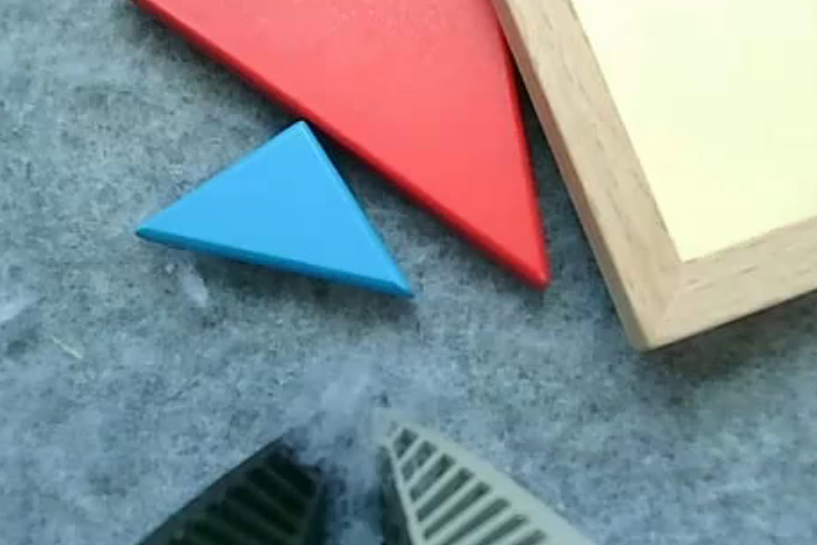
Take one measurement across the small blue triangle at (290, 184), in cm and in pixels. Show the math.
Physical span ≈ 2.4 cm
Endpoints: (273, 267), (304, 123)
Span in the image = √((304 - 273)² + (267 - 123)²) = 147 px
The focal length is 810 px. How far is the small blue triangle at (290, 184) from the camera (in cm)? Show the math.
Depth = focal length · physical span / span in the image = 810 · 2.4 / 147 = 13.2 cm
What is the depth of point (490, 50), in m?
0.13
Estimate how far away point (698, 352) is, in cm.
13.2
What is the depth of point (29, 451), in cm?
14.2
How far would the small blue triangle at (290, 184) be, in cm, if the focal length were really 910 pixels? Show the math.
Depth = focal length · physical span / span in the image = 910 · 2.4 / 147 = 14.9 cm
